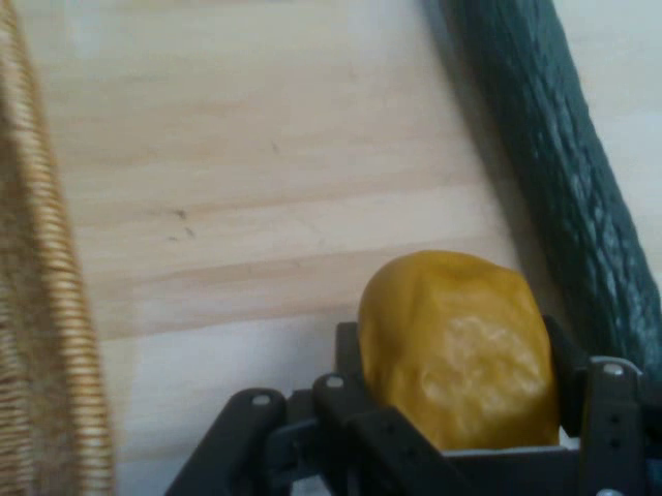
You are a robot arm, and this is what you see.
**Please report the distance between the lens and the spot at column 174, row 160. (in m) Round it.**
0.27 m.

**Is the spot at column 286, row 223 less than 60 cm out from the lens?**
Yes.

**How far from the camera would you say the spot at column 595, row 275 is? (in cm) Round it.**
24 cm.

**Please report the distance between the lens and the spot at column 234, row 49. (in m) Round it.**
0.28 m.

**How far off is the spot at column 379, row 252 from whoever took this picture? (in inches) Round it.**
10 in.

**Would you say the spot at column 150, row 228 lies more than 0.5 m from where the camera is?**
No.

